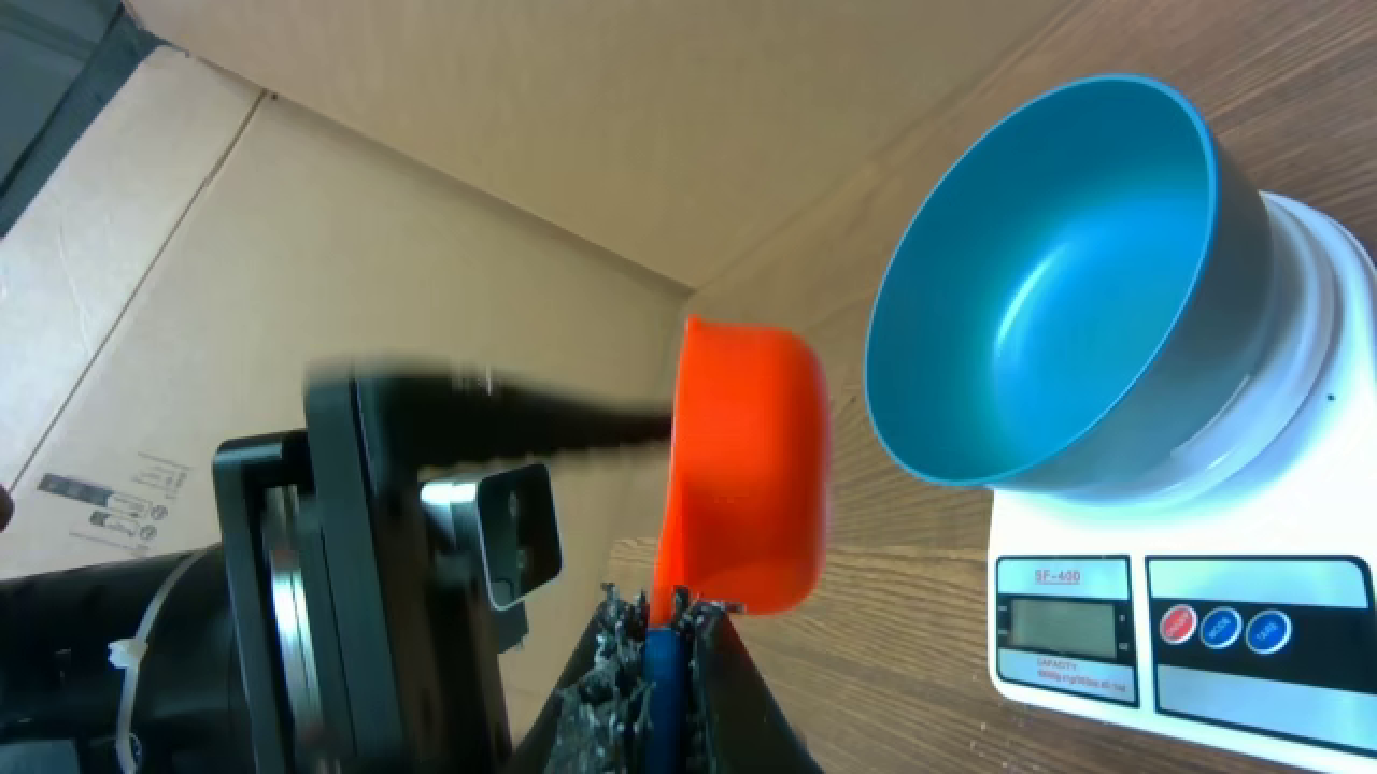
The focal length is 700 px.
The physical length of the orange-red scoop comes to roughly 2.0 inches.
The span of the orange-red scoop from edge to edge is 1.1 inches.
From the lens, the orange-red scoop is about 4.8 inches away.
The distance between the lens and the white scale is 9.9 inches.
